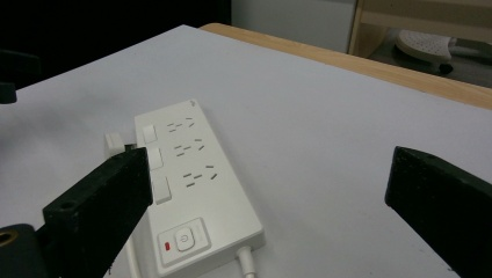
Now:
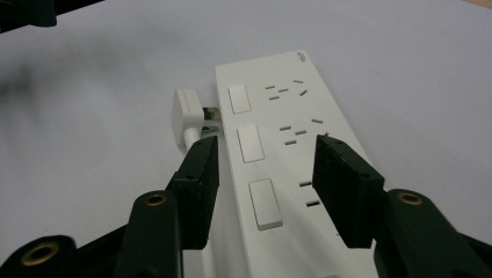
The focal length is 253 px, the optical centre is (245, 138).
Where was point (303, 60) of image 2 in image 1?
[193, 105]
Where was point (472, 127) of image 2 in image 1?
[297, 131]
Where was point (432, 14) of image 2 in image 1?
[285, 67]
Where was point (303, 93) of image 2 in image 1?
[191, 125]
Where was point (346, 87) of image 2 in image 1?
[226, 119]
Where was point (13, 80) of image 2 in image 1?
out of view
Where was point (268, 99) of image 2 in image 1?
[168, 131]
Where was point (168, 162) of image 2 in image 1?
hidden
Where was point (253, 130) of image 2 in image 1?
[157, 151]
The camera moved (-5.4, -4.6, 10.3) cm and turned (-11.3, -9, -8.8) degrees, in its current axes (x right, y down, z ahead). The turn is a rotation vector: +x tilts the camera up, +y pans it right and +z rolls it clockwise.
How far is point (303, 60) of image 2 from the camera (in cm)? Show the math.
In image 1: (193, 105)
Lens distortion: small
Without the rotation = (193, 105) rotated by (11.3, 9, 8.8) degrees = (242, 49)
Shift in x = 242 - 303 = -61 px
Pixels from centre = 242 - 245 = -3 px
Depth = (focal length * move right - pixels from centre * move ahead) / shift = (253 * (-5.4) - (-3) * 10.3) / (-61) = (-1366.2 - (-30.9)) / (-61) = -1335.3 / (-61) = 21.9 cm
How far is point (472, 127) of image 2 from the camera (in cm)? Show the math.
In image 1: (297, 131)
Lens distortion: small
Without the rotation = (297, 131) rotated by (11.3, 9, 8.8) degrees = (346, 91)
Shift in x = 346 - 472 = -126 px
Pixels from centre = 346 - 245 = 101 px
Depth = (focal length * move right - pixels from centre * move ahead) / shift = (253 * (-5.4) - 101 * 10.3) / (-126) = (-1366.2 - 1040.3) / (-126) = -2406.5 / (-126) = 19.1 cm
